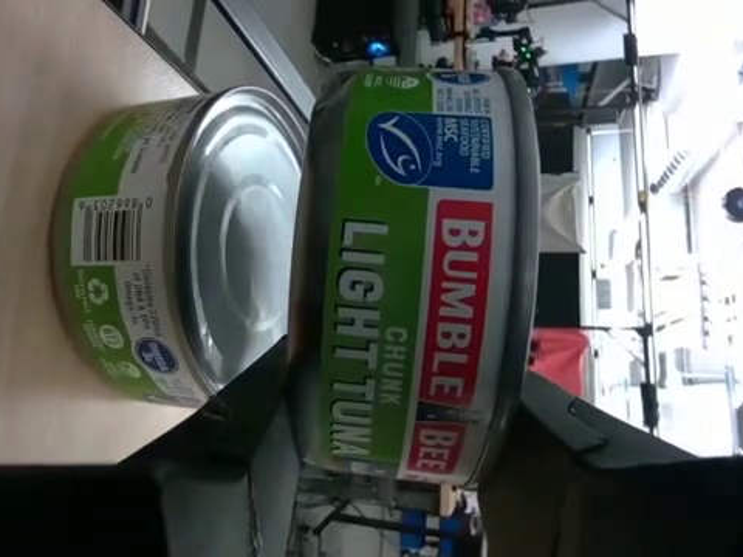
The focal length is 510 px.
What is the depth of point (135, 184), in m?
0.102
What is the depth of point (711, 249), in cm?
362.3
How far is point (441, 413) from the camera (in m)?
0.080
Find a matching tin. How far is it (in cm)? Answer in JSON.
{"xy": [155, 254], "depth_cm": 9.8}
